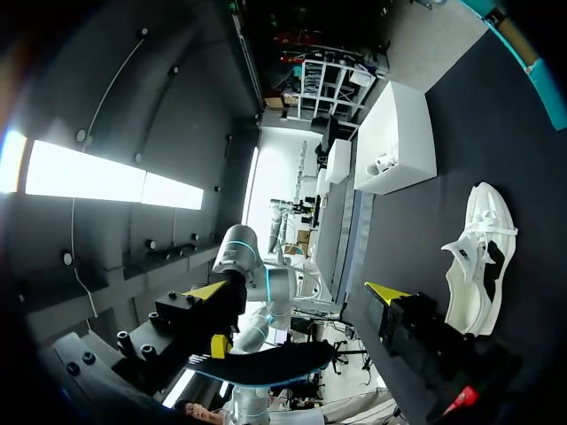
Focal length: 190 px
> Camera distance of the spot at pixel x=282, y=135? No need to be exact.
I'd say 479 cm.
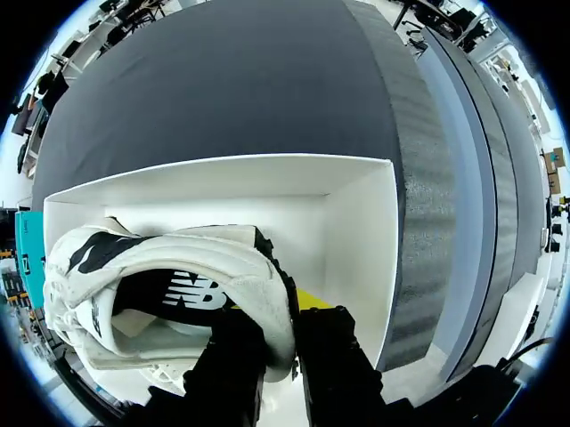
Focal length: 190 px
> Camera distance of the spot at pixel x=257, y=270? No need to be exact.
I'd say 9 cm.
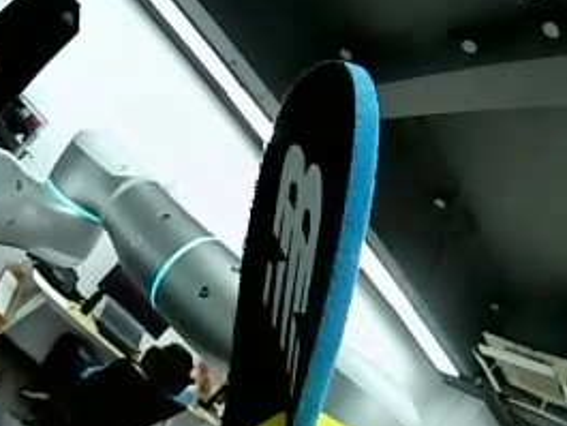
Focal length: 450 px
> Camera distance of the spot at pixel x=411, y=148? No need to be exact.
I'd say 362 cm.
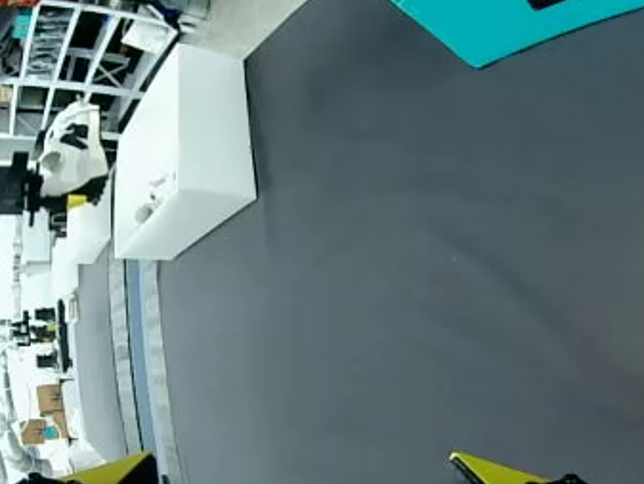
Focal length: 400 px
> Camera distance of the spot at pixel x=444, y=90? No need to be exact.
I'd say 41 cm.
